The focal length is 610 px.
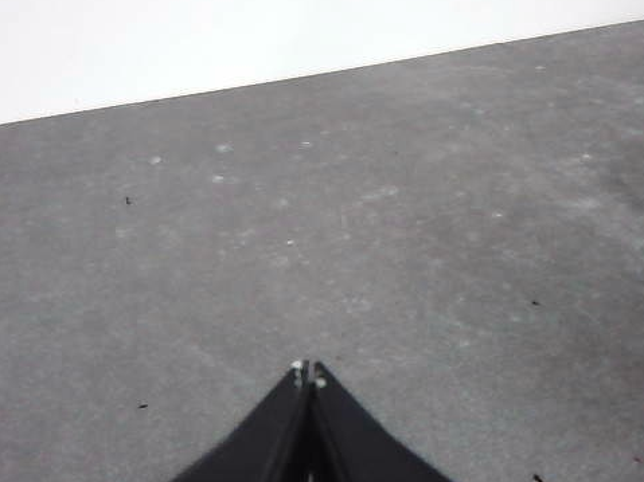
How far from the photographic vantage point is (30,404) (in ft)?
1.003

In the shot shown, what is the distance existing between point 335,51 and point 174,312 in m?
0.523

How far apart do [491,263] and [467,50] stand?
53.1 centimetres

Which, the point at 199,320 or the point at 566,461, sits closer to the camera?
the point at 566,461

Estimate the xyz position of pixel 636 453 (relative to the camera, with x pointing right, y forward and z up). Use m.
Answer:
(0.133, 0.259, -0.090)

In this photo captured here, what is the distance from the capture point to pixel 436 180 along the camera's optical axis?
1.647 feet

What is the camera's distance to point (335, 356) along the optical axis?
0.324m

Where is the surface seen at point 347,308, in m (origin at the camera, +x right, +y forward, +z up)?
(0.015, 0.361, -0.040)

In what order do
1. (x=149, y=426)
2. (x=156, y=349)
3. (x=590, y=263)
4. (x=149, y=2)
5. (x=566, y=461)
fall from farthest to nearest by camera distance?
(x=149, y=2) → (x=590, y=263) → (x=156, y=349) → (x=149, y=426) → (x=566, y=461)

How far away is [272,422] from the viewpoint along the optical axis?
10.0 cm

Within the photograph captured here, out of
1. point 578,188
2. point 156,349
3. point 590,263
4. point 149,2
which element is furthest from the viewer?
point 149,2

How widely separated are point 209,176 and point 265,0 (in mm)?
303

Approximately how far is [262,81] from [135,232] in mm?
383

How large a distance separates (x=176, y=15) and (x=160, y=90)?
8.9cm

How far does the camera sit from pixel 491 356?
316 mm

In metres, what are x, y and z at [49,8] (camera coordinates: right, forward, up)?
(-0.298, 0.671, 0.254)

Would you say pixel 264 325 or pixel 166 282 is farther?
pixel 166 282

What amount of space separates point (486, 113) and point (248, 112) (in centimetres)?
25.6

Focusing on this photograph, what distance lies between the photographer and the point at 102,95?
73.0 centimetres

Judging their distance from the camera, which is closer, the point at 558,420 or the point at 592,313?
the point at 558,420

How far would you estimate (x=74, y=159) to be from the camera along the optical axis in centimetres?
59.7

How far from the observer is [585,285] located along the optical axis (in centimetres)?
36.4

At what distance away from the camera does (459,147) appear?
0.560m
